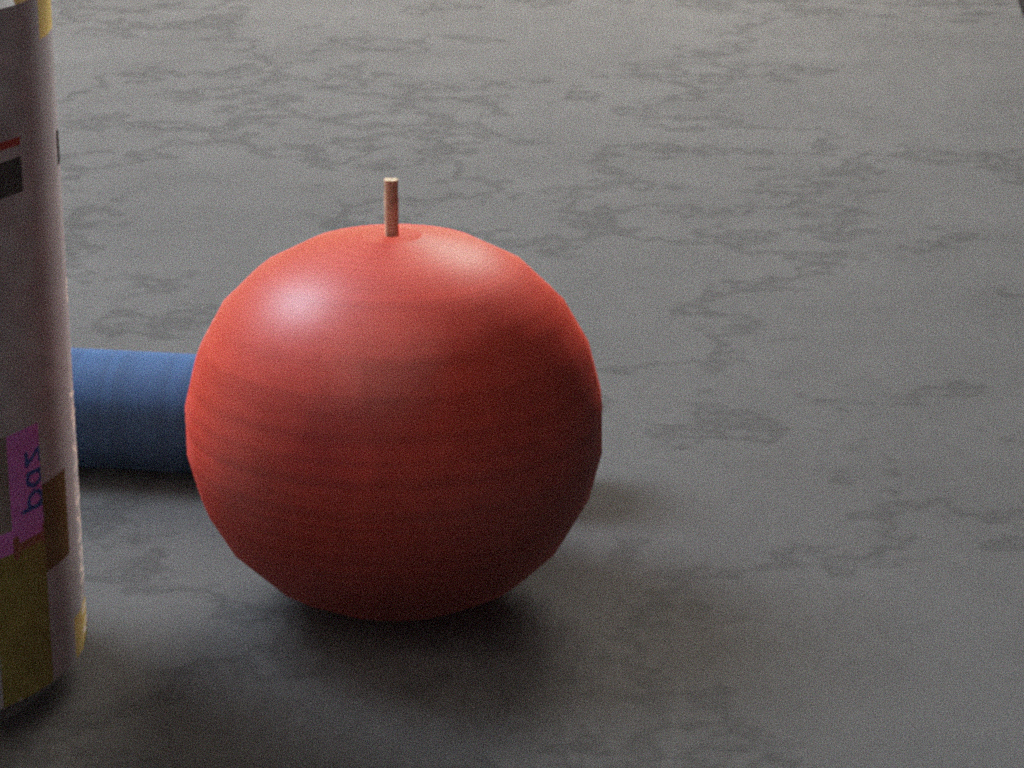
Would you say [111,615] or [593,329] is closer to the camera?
[111,615]

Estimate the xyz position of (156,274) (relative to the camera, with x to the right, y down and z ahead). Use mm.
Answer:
(-94, -29, 701)

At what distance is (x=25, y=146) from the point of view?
41.6cm

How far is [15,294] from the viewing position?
0.42 m

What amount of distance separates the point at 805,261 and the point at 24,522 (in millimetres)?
327

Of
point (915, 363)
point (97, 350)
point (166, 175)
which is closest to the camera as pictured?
point (97, 350)

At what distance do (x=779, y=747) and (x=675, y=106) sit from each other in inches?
19.24

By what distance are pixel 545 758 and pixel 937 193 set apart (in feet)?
1.28

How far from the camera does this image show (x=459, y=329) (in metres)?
0.45

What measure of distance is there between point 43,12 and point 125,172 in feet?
1.29

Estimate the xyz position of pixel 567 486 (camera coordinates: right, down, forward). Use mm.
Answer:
(10, 18, 463)

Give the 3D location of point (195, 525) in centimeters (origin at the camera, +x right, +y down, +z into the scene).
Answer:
(-6.3, 2.8, 52.8)

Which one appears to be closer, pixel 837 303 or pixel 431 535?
pixel 431 535

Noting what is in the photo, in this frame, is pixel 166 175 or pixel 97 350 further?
pixel 166 175

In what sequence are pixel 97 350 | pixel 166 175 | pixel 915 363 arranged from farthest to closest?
pixel 166 175, pixel 915 363, pixel 97 350

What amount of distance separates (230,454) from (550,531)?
0.06 meters

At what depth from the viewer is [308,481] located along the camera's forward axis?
17.62 inches

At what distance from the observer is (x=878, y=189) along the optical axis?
78.6cm

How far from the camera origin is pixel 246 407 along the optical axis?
1.486 ft

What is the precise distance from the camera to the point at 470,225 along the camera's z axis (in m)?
0.75

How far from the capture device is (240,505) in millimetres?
458

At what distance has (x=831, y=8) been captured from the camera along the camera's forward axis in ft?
3.51

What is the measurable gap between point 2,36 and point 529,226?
0.35 meters
